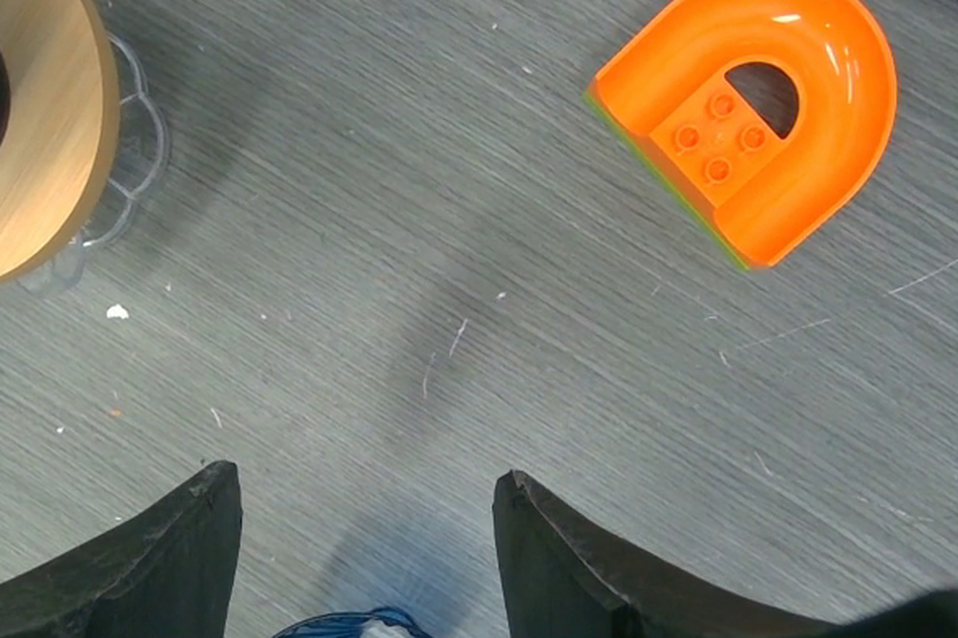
1. Does reaching the orange arch block at x=747, y=114 mean moving the hand left or right?
Right.
2. What's the forward offset of the orange arch block at x=747, y=114 from the fingertips along the tool axis? Answer in cm.
Approx. 15.5 centimeters.
